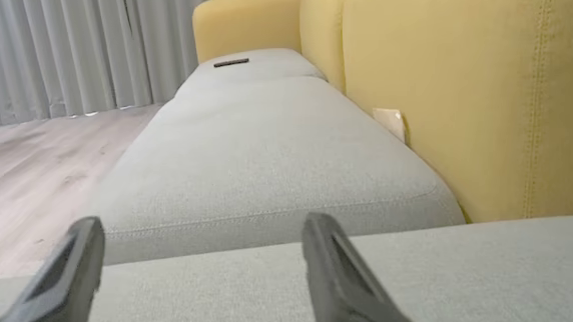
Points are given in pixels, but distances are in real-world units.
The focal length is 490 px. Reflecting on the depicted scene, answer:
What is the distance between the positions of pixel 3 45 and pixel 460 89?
3821 millimetres

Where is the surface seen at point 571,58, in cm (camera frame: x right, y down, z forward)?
(28.7, -10.3, 56.4)

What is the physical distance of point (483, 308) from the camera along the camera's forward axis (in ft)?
1.149

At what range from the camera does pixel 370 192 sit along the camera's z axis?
0.682 meters

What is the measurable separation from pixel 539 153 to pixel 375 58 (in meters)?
0.663

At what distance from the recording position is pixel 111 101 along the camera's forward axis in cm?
376.3

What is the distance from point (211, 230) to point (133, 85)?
335.2 cm

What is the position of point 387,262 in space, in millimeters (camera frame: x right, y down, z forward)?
(82, 85, 428)

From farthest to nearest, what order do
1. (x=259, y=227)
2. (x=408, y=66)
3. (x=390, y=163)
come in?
(x=408, y=66) → (x=390, y=163) → (x=259, y=227)

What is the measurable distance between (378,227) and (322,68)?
53.57 inches

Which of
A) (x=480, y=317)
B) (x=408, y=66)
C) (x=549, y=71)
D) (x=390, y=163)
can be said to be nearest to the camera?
(x=480, y=317)

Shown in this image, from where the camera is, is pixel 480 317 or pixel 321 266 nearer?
pixel 321 266

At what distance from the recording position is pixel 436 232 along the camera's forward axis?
495mm

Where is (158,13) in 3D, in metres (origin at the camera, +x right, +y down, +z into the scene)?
(-0.943, -1.095, 3.624)

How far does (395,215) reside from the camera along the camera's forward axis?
2.195 ft

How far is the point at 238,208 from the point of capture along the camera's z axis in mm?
664

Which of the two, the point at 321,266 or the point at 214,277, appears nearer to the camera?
the point at 321,266

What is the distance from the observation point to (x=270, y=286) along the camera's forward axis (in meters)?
0.392

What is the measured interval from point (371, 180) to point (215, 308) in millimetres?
390

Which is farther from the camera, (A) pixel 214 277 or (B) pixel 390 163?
(B) pixel 390 163

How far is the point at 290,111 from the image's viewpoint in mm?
1093

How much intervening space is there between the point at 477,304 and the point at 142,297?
0.246 m

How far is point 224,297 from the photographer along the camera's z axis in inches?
14.76
